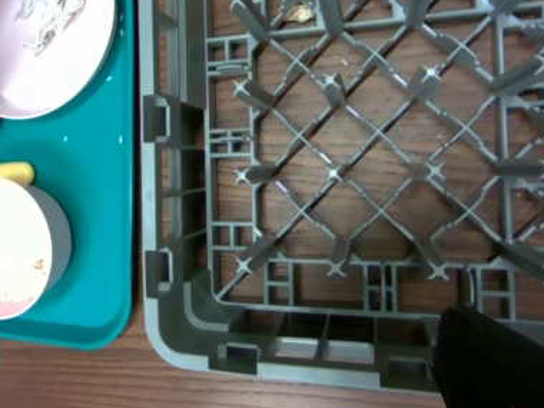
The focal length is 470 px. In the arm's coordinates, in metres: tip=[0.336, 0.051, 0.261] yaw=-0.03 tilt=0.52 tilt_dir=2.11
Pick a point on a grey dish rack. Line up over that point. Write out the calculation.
Grey dish rack: pixel (352, 342)
Spot straight below the gripper: (319, 207)
Gap right in the picture ≈ 0.025 m
Gap up in the picture ≈ -0.074 m
Picture right, in the arm's axes = (cos(yaw), sin(yaw)) = (cos(-0.03), sin(-0.03)) = (1.000, -0.030)
Picture up, in the arm's axes = (-sin(yaw), cos(yaw)) = (0.030, 1.000)
Move = gap right × picture right + gap up × picture up = 0.025 × (1.000, -0.030) + (-0.074) × (0.030, 1.000) = (0.023, -0.075) m
New position = tip + move = (0.336, 0.051) + (0.023, -0.075) = (0.359, -0.024) m
Length of the move = √(0.023² + (-0.075)²) = 0.078 m
Lined up already (within 0.02 m)? 0.078 ≥ 0.02, so no
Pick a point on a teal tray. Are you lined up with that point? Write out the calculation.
Teal tray: pixel (76, 143)
Spot straight below the gripper: (319, 207)
Gap right in the picture ≈ -0.213 m
Gap up in the picture ≈ 0.048 m
Picture right, in the arm's axes = (cos(yaw), sin(yaw)) = (cos(-0.03), sin(-0.03)) = (1.000, -0.030)
Picture up, in the arm's axes = (-sin(yaw), cos(yaw)) = (0.030, 1.000)
Move = gap right × picture right + gap up × picture up = -0.213 × (1.000, -0.030) + 0.048 × (0.030, 1.000) = (-0.212, 0.054) m
New position = tip + move = (0.336, 0.051) + (-0.212, 0.054) = (0.124, 0.105) m
Length of the move = √((-0.212)² + 0.054²) = 0.219 m
Lined up (within 0.02 m)? 0.219 ≥ 0.02, so no
